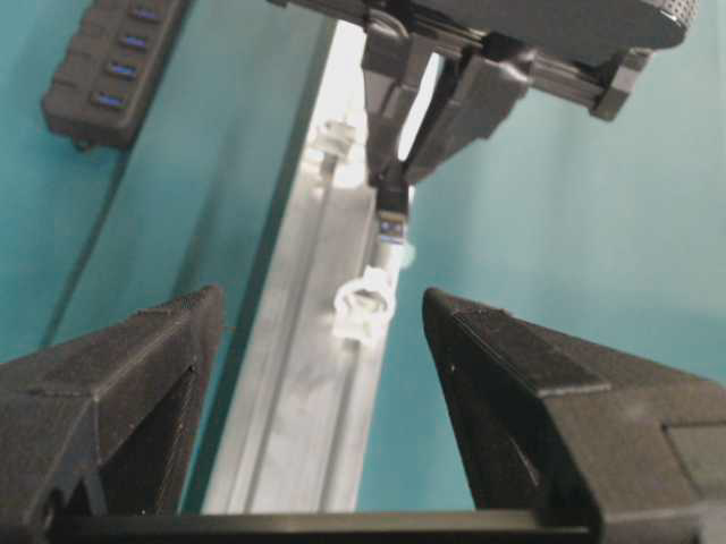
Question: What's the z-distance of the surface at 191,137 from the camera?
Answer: 0.389 m

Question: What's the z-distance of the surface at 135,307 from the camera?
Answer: 0.341 m

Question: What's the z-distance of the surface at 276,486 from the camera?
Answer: 0.304 m

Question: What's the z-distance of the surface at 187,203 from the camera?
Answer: 0.371 m

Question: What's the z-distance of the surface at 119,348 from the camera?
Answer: 0.103 m

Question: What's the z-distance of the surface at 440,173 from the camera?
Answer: 0.404 m

